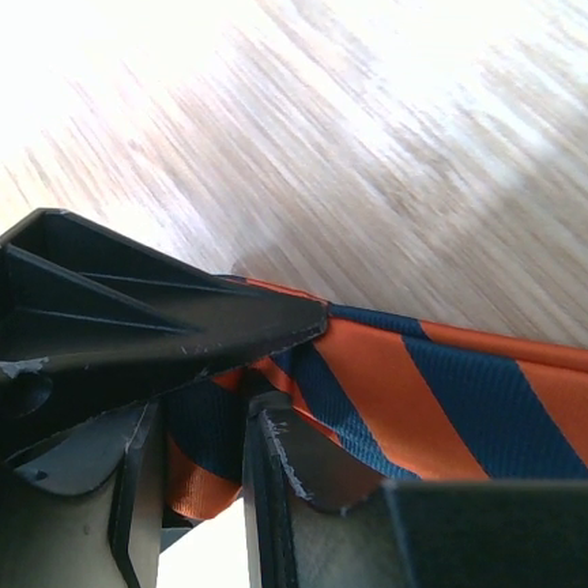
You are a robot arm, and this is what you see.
- Give me the side offset to the fabric at pixel (430, 400), measured from the fingertips.
Options: right 51 mm | left 51 mm
- right 51 mm
